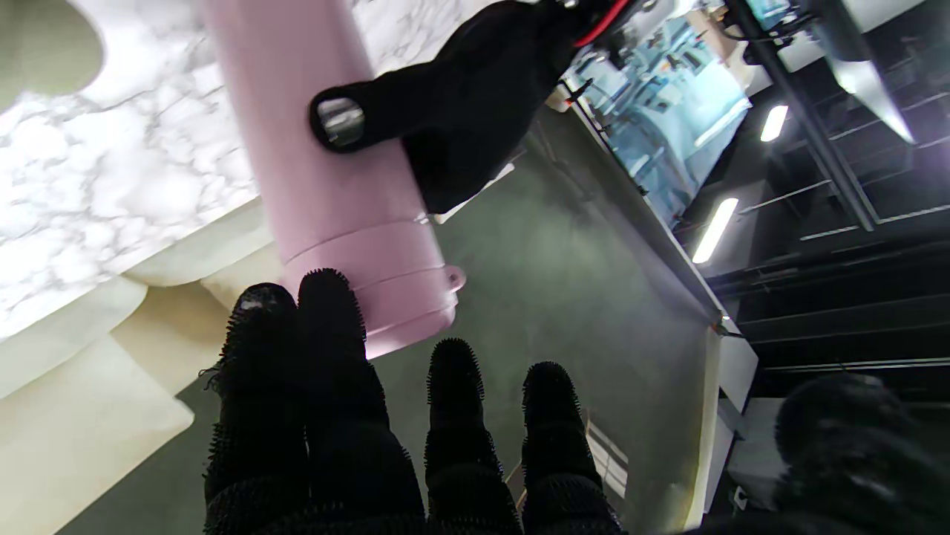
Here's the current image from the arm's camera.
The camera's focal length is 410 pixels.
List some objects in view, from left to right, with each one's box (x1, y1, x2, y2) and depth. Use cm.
1. beige round object: [0, 0, 104, 111], 12.1 cm
2. beige round object: [0, 277, 147, 400], 44.6 cm
3. beige round object: [0, 335, 194, 535], 44.1 cm
4. beige round object: [111, 283, 229, 395], 53.9 cm
5. beige round object: [125, 197, 273, 287], 59.7 cm

